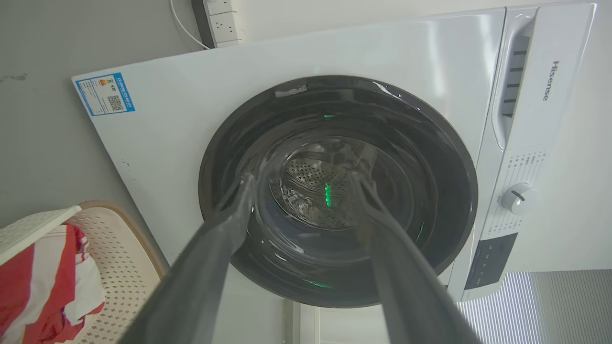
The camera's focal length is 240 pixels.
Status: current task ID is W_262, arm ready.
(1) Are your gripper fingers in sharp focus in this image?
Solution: No, the gripper fingers look blurry.
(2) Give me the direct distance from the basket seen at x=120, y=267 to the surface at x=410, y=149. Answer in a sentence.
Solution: I get 56.3 cm.
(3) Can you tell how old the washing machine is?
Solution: No, I can't tell its age from this photo.
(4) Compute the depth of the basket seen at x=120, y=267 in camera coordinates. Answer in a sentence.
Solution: The basket seen at x=120, y=267 sits about 43.1 cm away.
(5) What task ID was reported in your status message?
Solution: W_262
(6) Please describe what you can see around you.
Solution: The view is turned sideways and shows a white Hisense front-loading washing machine with a large dark round door. A light-coloured basket holding red and white fabric is in the lower left, and a power strip is near the top. Two blurry gripper fingers reach in from the bottom.
